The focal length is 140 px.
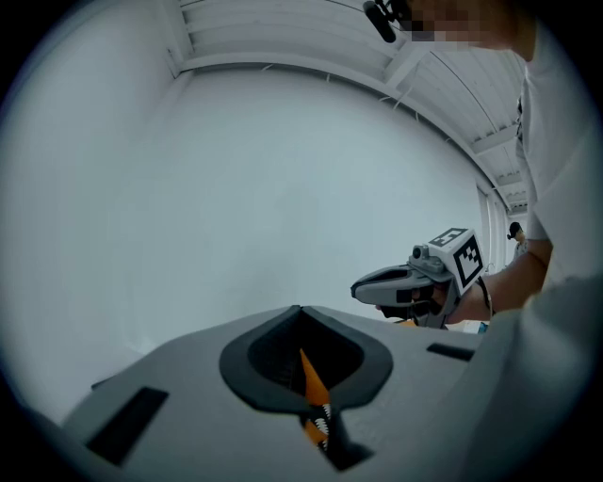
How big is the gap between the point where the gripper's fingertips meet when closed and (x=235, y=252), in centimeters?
76.0

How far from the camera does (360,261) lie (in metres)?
0.905

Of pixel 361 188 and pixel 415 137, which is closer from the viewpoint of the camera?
pixel 361 188

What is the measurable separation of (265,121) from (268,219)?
739 mm

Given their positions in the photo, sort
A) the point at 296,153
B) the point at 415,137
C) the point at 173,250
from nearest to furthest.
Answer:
the point at 173,250, the point at 296,153, the point at 415,137

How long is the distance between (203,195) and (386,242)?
1.264 m

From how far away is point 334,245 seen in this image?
2.875ft

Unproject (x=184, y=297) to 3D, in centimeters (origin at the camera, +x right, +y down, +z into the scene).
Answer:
(-70.5, 33.9, 67.8)

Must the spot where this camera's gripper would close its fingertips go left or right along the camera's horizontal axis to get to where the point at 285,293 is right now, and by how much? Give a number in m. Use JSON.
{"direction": "left", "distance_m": 0.103}

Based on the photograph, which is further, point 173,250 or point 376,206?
point 376,206

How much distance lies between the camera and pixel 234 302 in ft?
2.439

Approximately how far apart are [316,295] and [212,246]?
675 millimetres

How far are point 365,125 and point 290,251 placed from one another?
1262mm

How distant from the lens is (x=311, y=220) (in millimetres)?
858

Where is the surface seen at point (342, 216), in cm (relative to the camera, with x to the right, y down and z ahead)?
(26.0, -15.9, 89.9)

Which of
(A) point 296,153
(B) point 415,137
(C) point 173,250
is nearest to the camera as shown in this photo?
(C) point 173,250

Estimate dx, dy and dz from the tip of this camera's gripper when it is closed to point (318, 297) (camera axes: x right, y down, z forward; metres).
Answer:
(0.094, 0.300, 0.727)

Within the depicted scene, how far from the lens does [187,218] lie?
0.710 meters

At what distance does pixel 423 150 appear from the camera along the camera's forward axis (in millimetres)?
1153

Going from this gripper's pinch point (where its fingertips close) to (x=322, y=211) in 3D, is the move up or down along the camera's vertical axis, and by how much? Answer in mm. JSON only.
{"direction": "up", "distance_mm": 236}

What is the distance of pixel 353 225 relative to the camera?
2.985 ft

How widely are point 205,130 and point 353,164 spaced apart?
1.102 meters

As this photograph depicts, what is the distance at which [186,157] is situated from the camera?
714mm

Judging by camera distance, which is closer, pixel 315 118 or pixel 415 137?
pixel 315 118

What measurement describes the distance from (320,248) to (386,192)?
27.55 inches

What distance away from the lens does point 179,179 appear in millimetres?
702

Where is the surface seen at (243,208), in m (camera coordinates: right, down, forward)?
(-0.341, -0.186, 0.785)
